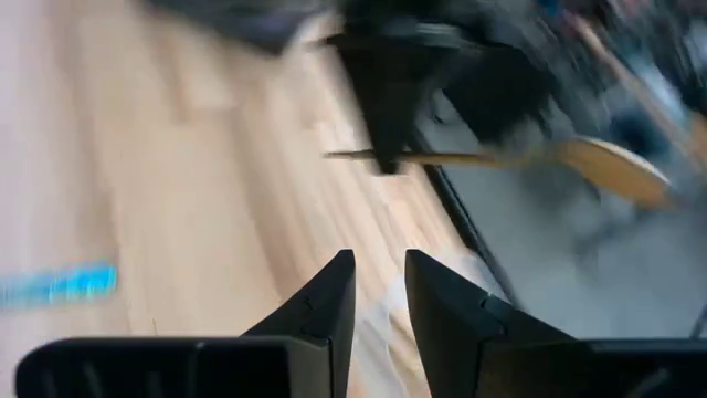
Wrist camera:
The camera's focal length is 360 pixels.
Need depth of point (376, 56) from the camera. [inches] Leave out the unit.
6.6
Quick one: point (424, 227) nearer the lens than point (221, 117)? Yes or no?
No.
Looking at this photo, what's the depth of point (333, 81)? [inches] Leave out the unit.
20.7
